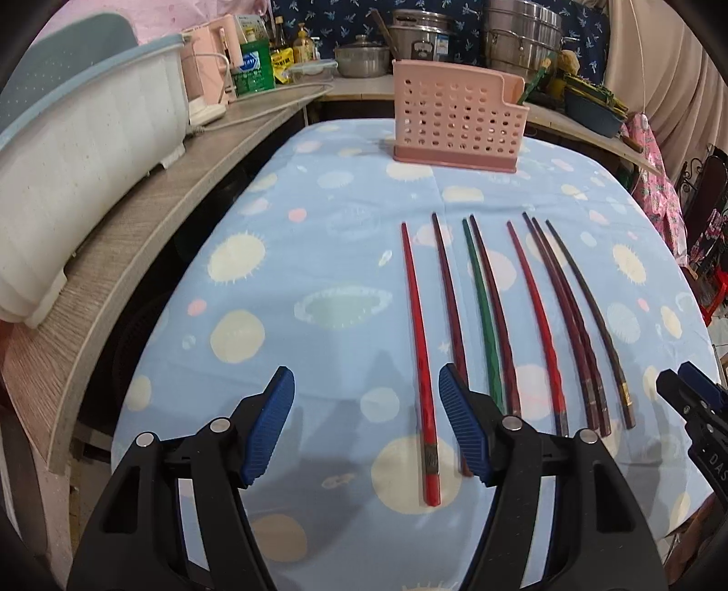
Query: Looking at this photo, is the table at (282, 272) or point (372, 187) farther from where the picture was taken?
Result: Point (372, 187)
Query: How far from the camera would you say point (277, 296) is? In mm, please.
Result: 226 mm
Query: How much extra depth does the pink perforated holder at (457, 121) have over point (350, 375)? In mm, please.
Result: 117 mm
Query: Next, the distance between point (195, 378) and the pink perforated holder at (457, 121). In mm, please.
Result: 403 mm
